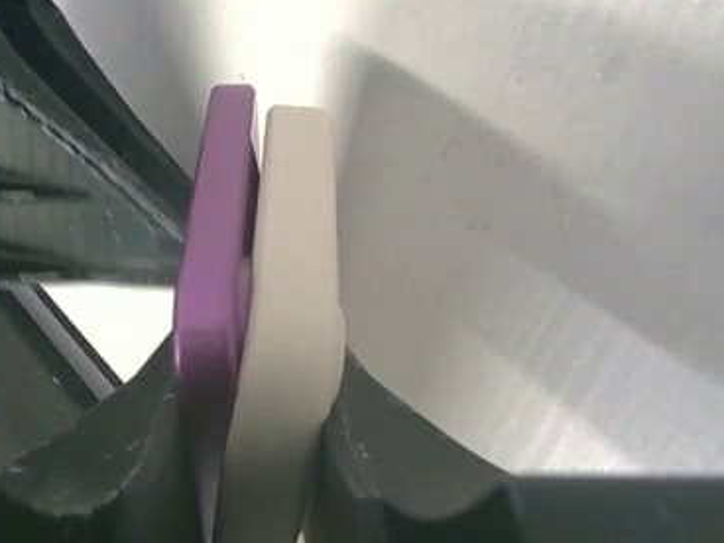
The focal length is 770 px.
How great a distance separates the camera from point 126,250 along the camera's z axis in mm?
179

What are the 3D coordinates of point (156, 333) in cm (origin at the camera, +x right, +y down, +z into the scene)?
(-6.9, 2.1, 25.1)

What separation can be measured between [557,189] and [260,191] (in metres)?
0.055

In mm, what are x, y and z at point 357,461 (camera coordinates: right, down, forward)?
(-1, 20, 81)

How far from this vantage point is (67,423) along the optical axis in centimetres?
31.7

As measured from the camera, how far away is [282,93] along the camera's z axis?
18.2 centimetres

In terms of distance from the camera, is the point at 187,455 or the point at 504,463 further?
the point at 504,463

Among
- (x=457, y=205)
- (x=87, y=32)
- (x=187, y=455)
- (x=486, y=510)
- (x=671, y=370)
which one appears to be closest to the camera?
(x=486, y=510)

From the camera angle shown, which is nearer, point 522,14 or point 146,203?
point 522,14

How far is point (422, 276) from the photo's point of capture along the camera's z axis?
0.546ft

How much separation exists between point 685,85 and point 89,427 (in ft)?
0.325

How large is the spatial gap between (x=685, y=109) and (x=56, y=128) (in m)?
0.122

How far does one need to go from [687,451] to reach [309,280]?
0.075 meters

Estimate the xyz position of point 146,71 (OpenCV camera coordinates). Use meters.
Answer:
(-0.064, -0.059, 0.219)

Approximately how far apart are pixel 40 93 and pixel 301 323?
10.0 centimetres

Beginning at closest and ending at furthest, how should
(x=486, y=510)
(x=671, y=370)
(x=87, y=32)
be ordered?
1. (x=486, y=510)
2. (x=671, y=370)
3. (x=87, y=32)

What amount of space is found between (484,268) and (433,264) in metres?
0.012

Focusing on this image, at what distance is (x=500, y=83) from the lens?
0.467 ft

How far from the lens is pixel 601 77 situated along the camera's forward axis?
130mm

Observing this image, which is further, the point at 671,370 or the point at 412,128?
the point at 412,128

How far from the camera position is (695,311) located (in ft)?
0.426

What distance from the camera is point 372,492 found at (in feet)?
0.230

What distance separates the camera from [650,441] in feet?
0.462
